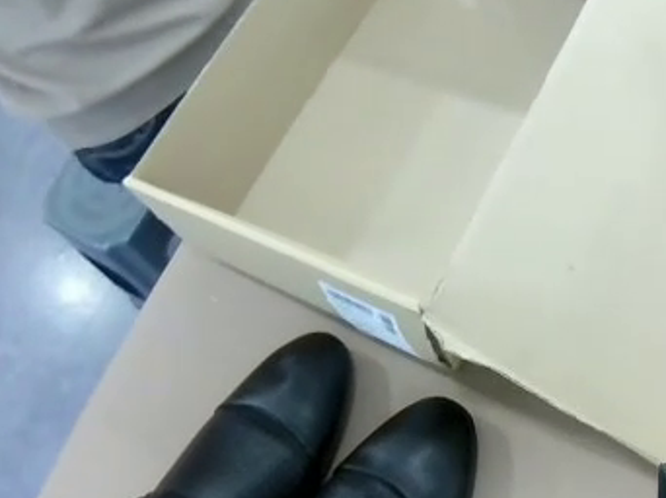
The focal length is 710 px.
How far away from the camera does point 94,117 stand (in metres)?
0.70

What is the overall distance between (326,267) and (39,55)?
42.4cm

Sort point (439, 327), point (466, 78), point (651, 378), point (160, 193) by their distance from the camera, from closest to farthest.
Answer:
point (439, 327) → point (651, 378) → point (160, 193) → point (466, 78)

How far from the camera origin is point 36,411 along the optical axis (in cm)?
163.7

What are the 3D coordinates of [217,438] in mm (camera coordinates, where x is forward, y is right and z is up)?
(412, -71, -113)

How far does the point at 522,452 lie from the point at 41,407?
1.51 meters

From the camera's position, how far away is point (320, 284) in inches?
15.75

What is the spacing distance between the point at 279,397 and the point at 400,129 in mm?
226

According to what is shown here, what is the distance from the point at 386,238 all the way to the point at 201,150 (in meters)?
0.14

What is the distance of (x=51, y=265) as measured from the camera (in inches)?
71.31

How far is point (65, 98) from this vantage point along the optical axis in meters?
0.67

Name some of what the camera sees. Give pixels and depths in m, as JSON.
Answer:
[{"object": "unreadable label", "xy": [365, 308], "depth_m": 0.379}]

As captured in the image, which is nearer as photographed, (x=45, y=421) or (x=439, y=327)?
(x=439, y=327)

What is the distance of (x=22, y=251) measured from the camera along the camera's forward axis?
1876mm

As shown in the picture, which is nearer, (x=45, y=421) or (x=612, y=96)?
(x=612, y=96)

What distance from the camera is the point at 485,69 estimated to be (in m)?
0.53

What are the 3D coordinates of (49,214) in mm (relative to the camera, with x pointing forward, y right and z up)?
(1298, -547, 75)

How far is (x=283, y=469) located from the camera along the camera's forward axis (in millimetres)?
399
